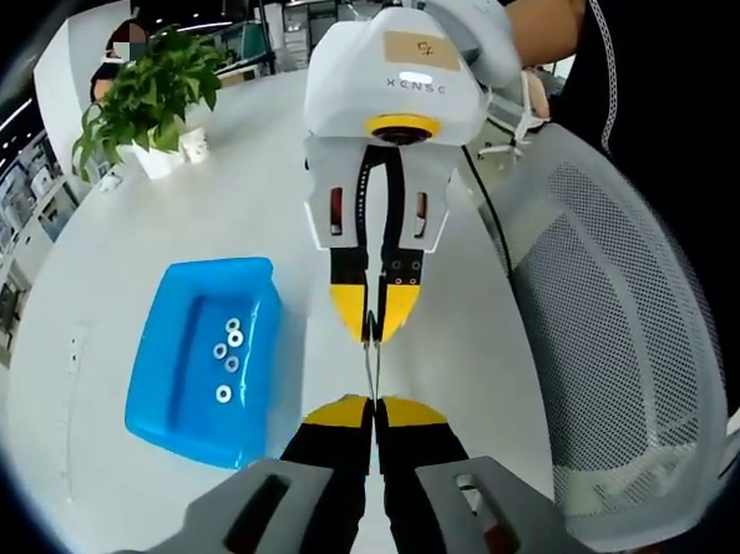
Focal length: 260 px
[request] Tell me which of the spot at (584, 264) and the spot at (202, 122) sits nearer to the lens.
[reply] the spot at (584, 264)
[request] Tell me which of the spot at (508, 295) and the spot at (244, 349) sits nearer to the lens.
[reply] the spot at (244, 349)
[request] Tell me which of the spot at (226, 147) and the spot at (426, 299) sits nearer to the lens.
[reply] the spot at (426, 299)
[request] From where this photo was taken, how far away is the spot at (577, 157), in cm?
[reply] about 19.8 cm
[request] How far off is the spot at (508, 295) from the spot at (584, 264), in cm?
[reply] about 9.2 cm
[request] If you measured straight from the spot at (577, 157) to the spot at (244, 349) with a ruler, what would you get, in cm?
[reply] about 39.1 cm
